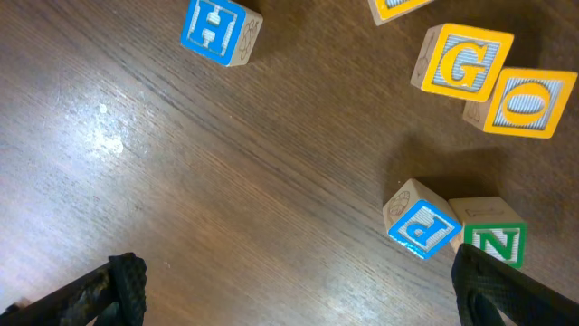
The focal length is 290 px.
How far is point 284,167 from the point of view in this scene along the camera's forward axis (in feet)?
0.676

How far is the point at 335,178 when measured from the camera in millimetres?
201

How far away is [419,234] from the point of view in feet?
0.556

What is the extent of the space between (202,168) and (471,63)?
179mm

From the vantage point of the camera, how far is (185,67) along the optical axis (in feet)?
0.643

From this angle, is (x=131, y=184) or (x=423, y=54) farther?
(x=131, y=184)

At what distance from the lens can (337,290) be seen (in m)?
0.233

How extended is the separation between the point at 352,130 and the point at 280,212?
80 millimetres

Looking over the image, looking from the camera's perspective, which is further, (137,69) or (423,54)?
(137,69)

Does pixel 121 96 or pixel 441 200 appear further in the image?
pixel 121 96

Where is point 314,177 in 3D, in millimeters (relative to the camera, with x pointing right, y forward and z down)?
(17, 204, 10)

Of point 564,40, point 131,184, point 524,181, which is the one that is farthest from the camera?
point 131,184

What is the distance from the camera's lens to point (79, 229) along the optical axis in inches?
10.58

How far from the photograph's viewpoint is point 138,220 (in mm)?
250

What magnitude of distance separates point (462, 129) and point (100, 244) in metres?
0.309

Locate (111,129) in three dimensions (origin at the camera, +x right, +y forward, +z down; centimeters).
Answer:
(-13.7, 22.4, -2.6)

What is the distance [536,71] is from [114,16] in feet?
0.798

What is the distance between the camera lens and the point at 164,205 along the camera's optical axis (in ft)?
0.782

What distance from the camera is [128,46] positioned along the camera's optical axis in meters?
0.199

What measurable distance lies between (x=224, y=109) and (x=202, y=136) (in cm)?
2.8

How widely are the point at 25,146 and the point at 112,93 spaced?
4.22 inches

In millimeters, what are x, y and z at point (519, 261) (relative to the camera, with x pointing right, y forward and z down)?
(128, 162, 54)

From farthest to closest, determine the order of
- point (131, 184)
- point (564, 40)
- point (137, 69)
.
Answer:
point (131, 184), point (137, 69), point (564, 40)
